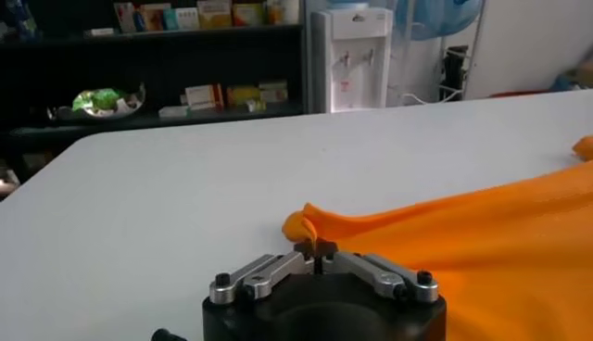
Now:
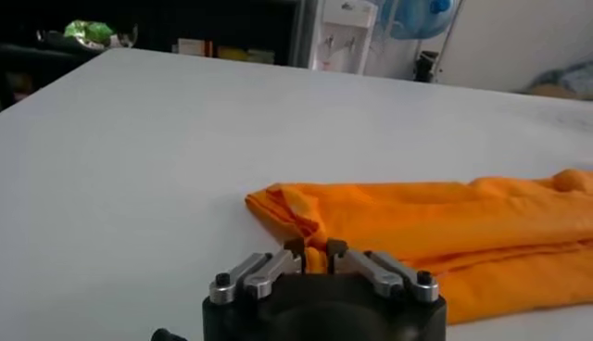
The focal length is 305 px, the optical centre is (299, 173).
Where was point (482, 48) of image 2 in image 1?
[516, 30]
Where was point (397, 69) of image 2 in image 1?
[422, 73]
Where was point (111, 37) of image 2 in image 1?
[118, 102]
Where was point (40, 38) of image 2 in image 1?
[51, 116]
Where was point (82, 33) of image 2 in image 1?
[90, 103]
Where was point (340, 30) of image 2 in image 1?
[355, 44]
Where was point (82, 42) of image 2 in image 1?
[91, 112]
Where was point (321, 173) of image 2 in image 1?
out of view
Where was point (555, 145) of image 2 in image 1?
out of view
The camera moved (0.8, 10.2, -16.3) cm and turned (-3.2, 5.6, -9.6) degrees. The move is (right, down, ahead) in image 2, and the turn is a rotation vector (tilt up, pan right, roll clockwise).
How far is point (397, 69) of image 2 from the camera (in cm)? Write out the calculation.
Match in image 1: (422, 73)
Lens distortion: small
Without the rotation = (422, 73) rotated by (3.2, -5.6, 9.6) degrees = (406, 77)
Shift in x = 406 - 397 = 9 px, too small to triangulate
Depth by eye ≈ 199.2 cm
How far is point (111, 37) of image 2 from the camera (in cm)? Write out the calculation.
Match in image 1: (118, 102)
Lens distortion: small
Without the rotation = (118, 102) rotated by (3.2, -5.6, 9.6) degrees = (89, 44)
Shift in x = 89 - 111 = -22 px
Pixels from centre = 89 - 299 = -210 px
Depth = (focal length × move right - pixels from centre × move ahead) / shift = (305 × 0.8 - (-210) × (-16.3)) / (-22) = (244 - 3423) / (-22) = -3179 / (-22) = 144.5 cm
